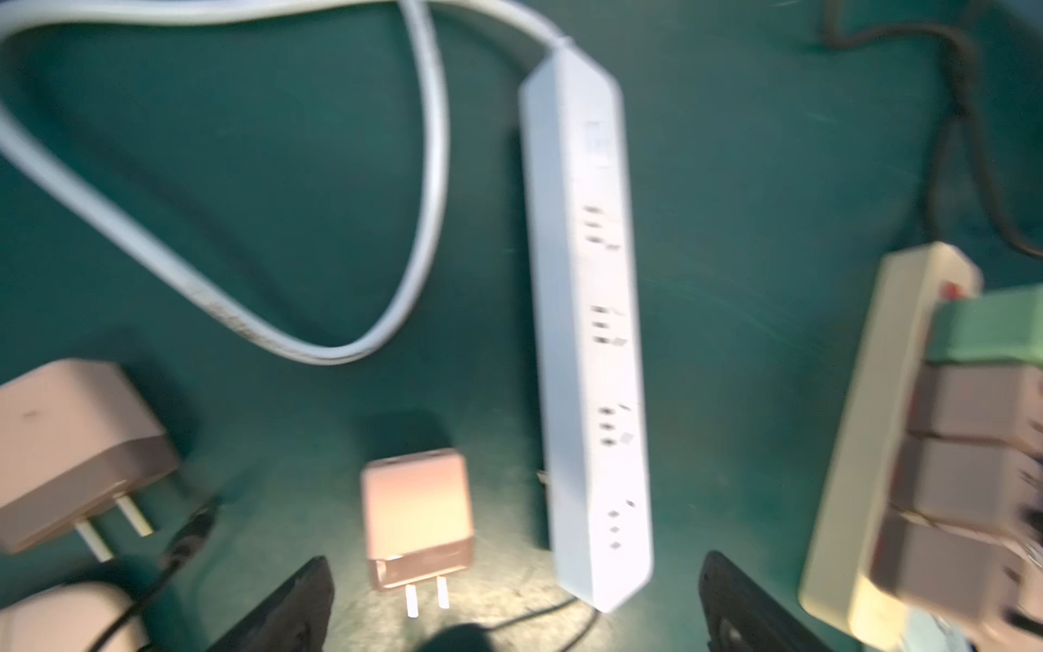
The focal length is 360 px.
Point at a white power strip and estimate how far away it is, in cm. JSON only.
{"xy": [586, 367], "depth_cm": 15.9}
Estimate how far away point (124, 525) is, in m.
0.14
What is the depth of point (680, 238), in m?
0.21
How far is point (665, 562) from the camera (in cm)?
20.3
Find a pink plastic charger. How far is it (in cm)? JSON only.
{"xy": [416, 525], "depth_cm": 14.4}
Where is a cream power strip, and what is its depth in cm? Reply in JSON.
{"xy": [865, 452], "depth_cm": 22.9}
